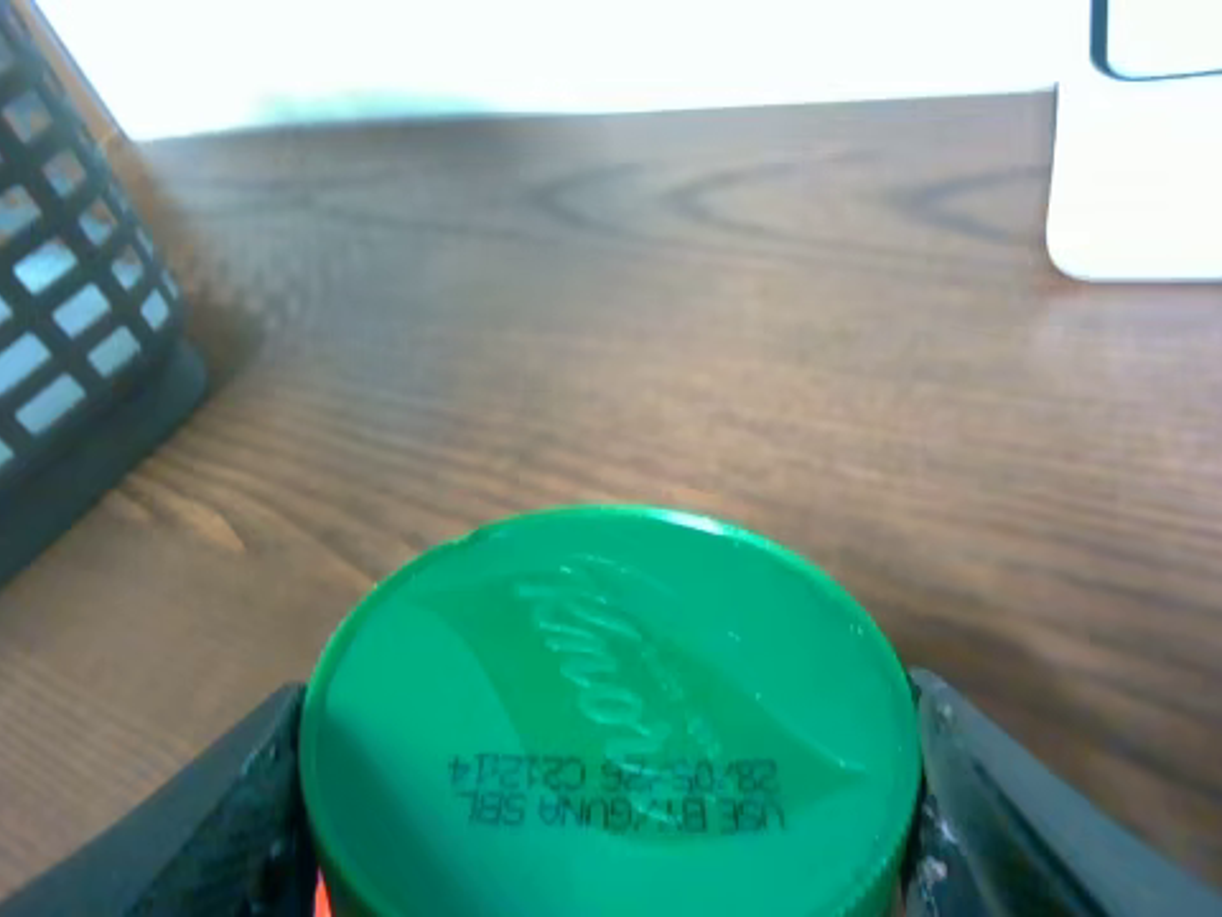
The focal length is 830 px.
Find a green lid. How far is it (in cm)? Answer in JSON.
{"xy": [609, 727], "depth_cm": 8.1}
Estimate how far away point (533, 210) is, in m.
0.454
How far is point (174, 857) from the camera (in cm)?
6.2
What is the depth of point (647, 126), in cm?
48.9
